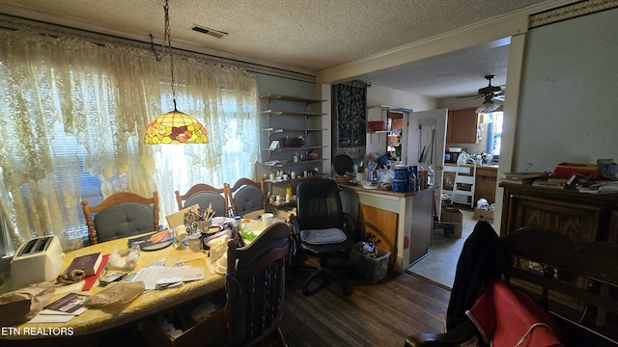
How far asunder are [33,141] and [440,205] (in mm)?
4663

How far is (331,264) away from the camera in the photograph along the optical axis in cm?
264

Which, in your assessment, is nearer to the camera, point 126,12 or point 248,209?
point 126,12

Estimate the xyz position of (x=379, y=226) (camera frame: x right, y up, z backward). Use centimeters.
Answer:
(83, -61, -274)

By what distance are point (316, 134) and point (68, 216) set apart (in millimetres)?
2818

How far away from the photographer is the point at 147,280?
1.25 m

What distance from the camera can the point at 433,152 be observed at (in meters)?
4.17

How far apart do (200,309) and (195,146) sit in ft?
5.24

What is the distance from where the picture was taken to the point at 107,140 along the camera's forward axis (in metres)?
2.01

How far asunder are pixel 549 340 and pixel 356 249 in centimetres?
191

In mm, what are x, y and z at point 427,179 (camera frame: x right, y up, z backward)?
(1400, -74, -2781)

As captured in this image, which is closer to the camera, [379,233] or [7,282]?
[7,282]

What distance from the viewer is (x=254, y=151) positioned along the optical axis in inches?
115

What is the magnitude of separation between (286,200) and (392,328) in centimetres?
175

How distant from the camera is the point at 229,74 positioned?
263 centimetres

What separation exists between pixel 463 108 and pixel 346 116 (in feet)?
11.7

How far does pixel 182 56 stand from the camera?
7.73 ft

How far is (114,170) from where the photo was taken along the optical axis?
2.06 metres

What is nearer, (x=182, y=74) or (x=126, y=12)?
(x=126, y=12)

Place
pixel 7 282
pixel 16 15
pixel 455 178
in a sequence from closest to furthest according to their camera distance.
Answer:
pixel 7 282, pixel 16 15, pixel 455 178

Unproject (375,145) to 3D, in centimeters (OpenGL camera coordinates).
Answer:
(124, 53, -441)

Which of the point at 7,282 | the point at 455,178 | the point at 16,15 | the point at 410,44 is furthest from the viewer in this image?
the point at 455,178

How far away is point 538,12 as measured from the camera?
1777 millimetres
